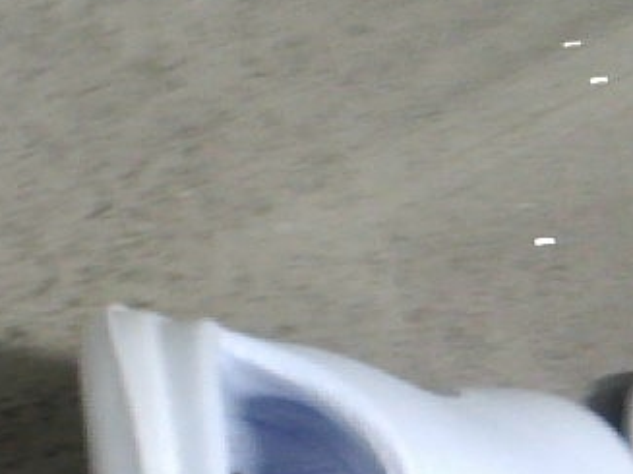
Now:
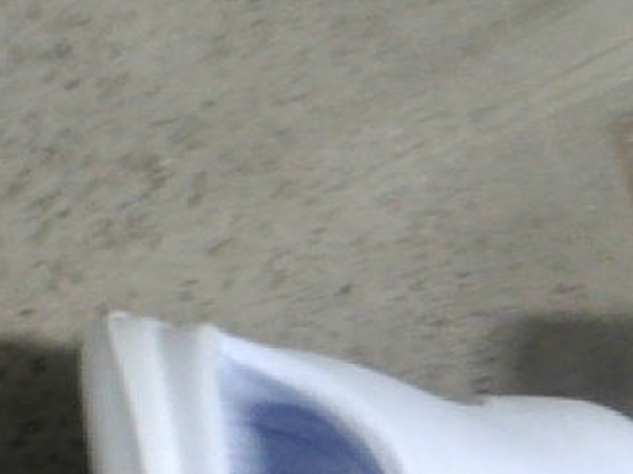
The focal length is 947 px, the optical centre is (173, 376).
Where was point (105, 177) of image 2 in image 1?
[348, 275]
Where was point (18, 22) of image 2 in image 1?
[289, 172]
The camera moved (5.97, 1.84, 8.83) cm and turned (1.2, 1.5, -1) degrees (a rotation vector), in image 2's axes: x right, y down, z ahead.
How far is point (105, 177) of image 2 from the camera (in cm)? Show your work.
In image 1: (348, 275)
Lens distortion: small
Corrected for the turn = (348, 275) rotated by (-1.2, -1.5, 1) degrees = (324, 298)
Disparity in x = 324 - 105 = 219 px
Pixels from centre = 324 - 173 = 151 px
Depth = (focal length * move right - pixels from centre * move ahead) / disparity = (947 * 5.97 - 151 * 8.83) / 219 = (5653.59 - 1333.33) / 219 = 4320.26 / 219 = 19.7 cm
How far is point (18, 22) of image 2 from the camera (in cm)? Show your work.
In image 1: (289, 172)
Lens distortion: small
Corrected for the turn = (289, 172) rotated by (-1.2, -1.5, 1) degrees = (267, 195)
Disparity in x = 267 - 18 = 249 px
Pixels from centre = 267 - 173 = 94 px
Depth = (focal length * move right - pixels from centre * move ahead) / disparity = (947 * 5.97 - 94 * 8.83) / 249 = (5653.59 - 830.02) / 249 = 4823.57 / 249 = 19.4 cm
